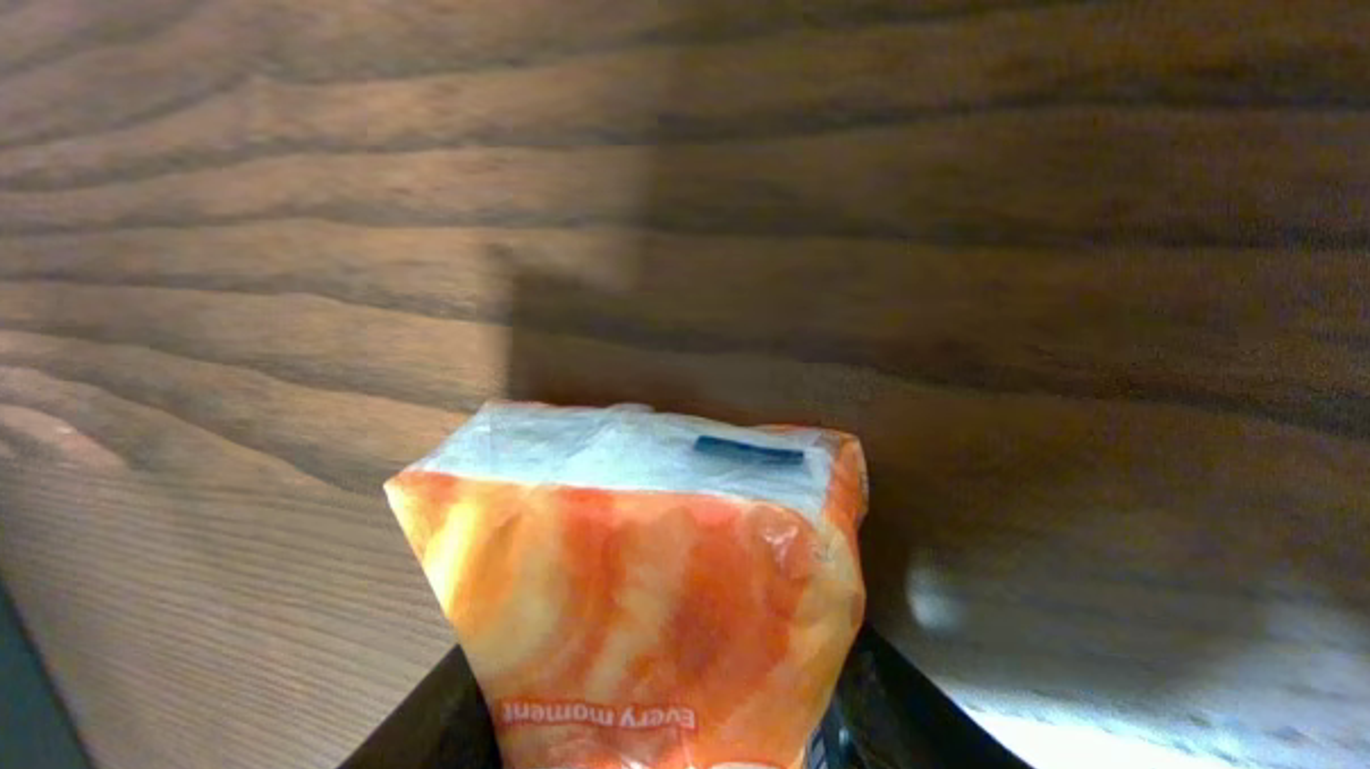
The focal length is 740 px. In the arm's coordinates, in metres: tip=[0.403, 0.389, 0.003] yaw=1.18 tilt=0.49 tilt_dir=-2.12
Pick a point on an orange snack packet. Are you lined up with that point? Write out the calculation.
Orange snack packet: pixel (629, 534)
Spot straight below the gripper: (679, 638)
Gap right in the picture: about 0.006 m (as if seen from straight overhead; perspective puts the point's pixel left of the landing spot)
Gap up in the picture: about 0.032 m
Picture right, in the arm's axes = (cos(yaw), sin(yaw)) = (cos(1.18), sin(1.18)) = (0.381, 0.925)
Picture up, in the arm's axes = (-sin(yaw), cos(yaw)) = (-0.925, 0.381)
Move = gap right * picture right + gap up * picture up = 0.006 * (0.381, 0.925) + 0.032 * (-0.925, 0.381) = (-0.027, 0.018) m
Goal = tip + move = (0.403, 0.389) + (-0.027, 0.018) = (0.376, 0.407) m
Length of the move = sqrt((-0.027)^2 + 0.018^2) = 0.032 m
Lined up (within 0.02 m)? 0.032 >= 0.02, so no
